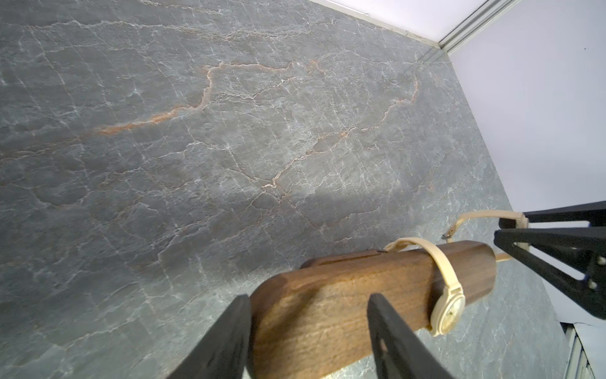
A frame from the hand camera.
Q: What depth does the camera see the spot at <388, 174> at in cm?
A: 30.3
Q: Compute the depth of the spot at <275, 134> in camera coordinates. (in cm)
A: 22.6
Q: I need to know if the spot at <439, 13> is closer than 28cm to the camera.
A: no
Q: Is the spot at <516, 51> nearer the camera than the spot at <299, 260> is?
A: no
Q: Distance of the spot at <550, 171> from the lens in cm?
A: 46.8
